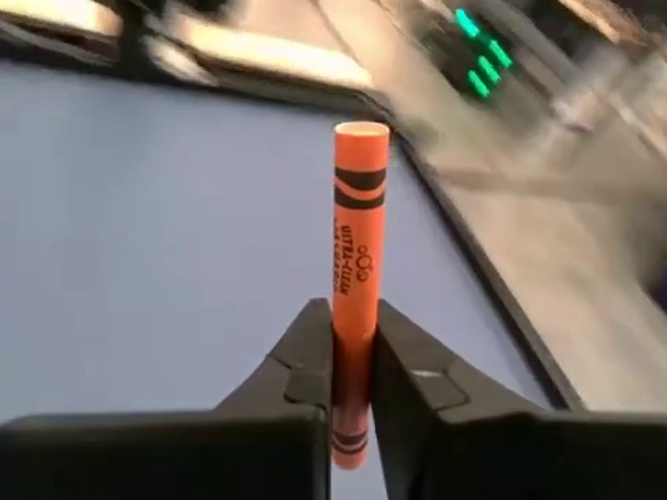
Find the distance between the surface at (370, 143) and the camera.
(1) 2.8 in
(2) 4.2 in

(1)

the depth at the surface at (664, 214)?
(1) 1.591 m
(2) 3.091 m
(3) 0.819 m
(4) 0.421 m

(2)

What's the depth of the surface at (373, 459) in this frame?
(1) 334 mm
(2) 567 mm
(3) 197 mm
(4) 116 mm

(1)

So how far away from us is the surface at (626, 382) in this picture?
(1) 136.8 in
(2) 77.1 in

(2)

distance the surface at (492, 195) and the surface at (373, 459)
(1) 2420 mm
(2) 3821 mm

(1)

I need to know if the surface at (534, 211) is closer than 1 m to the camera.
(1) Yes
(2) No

(2)

